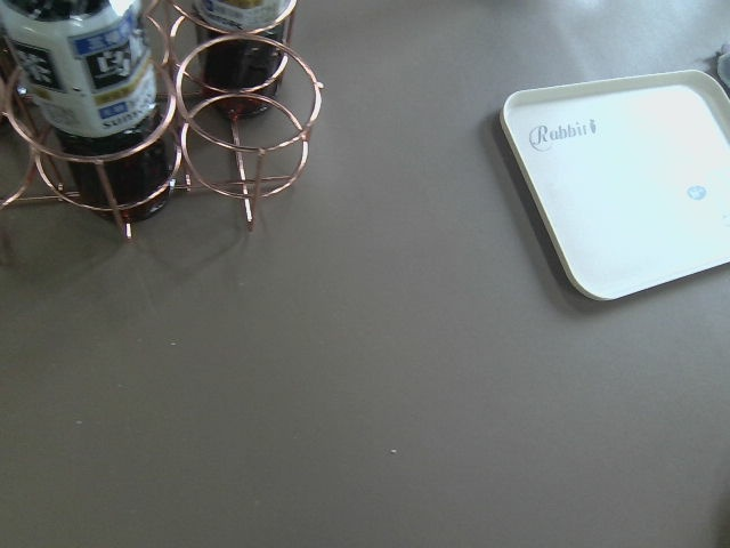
**Work out how far the spot at pixel (443, 85) is from the camera's viewpoint.**
Looks like 20.3 inches.

**Which one is less deep in the scene, the spot at pixel (262, 93) or the spot at pixel (200, 391)?**
The spot at pixel (200, 391), I think.

**Who is nearer to the camera, the spot at pixel (536, 436) or the spot at pixel (682, 290)?**
The spot at pixel (536, 436) is closest.

**Estimate depth: the spot at pixel (700, 428).**
Roughly 18.0 inches.

**How far back from the lens is the spot at pixel (89, 486)?**
The depth is 12.9 inches.

**Give the 3D distance separating the spot at pixel (200, 391) and the spot at pixel (262, 93).**
About 9.3 inches.

**Could you work out the distance between the spot at pixel (700, 428) and the spot at pixel (443, 85)?**
About 15.3 inches, straight-line.

